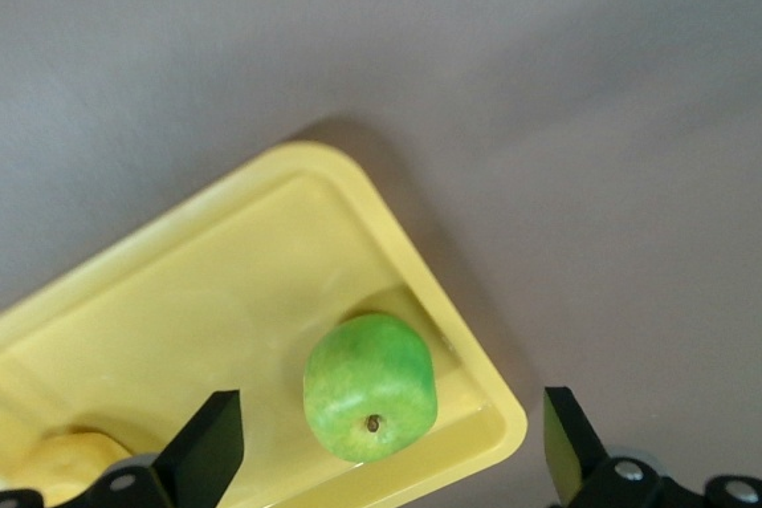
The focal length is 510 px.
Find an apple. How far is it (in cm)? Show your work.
Pixel: (369, 382)
Edges: (356, 318), (380, 458)
Size in the image = √((380 − 356)² + (458 − 318)²) = 142 px
Real size ≈ 8.1 cm
Distance from the camera = focal length × real size / size in the image = 510 × 8.1 / 142 = 29.1 cm
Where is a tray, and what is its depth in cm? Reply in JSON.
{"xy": [216, 299], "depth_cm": 32.2}
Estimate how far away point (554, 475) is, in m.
0.14
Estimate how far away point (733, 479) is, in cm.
10.0
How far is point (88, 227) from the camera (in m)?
0.30
